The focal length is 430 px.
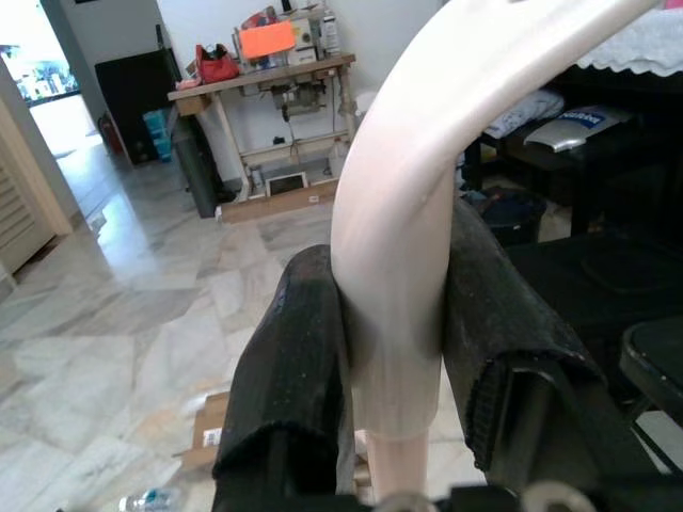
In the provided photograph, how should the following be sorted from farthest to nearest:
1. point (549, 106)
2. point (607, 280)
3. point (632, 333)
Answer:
point (549, 106) > point (607, 280) > point (632, 333)

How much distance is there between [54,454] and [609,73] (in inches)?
68.32

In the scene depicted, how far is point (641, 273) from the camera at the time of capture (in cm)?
98.2

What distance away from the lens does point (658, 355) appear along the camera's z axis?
58.1 cm

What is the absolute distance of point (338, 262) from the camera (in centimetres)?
7.4

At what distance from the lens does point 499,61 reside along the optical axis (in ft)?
0.28

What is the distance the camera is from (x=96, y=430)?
1200 mm

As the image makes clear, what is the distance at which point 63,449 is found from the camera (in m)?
1.16

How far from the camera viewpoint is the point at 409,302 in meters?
0.07

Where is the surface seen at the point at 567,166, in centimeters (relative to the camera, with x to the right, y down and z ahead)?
(59.9, -21.8, 113.3)

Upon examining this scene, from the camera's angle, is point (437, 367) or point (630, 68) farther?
point (630, 68)

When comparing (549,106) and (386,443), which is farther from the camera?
(549,106)

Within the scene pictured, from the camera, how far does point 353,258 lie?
0.07 metres

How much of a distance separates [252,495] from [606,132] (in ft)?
4.33

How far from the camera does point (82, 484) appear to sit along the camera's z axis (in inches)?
41.41

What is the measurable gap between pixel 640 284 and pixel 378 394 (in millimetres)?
1081

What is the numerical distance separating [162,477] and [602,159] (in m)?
1.34

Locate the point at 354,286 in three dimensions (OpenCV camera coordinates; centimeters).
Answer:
(0.2, 0.6, 7.3)

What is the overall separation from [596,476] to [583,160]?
1204 millimetres

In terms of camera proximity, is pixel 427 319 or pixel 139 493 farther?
pixel 139 493

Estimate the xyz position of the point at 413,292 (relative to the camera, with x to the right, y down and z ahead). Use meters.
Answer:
(0.012, 0.007, 0.071)

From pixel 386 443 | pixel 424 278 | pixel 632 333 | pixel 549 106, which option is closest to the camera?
pixel 424 278

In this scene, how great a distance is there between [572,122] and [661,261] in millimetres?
441
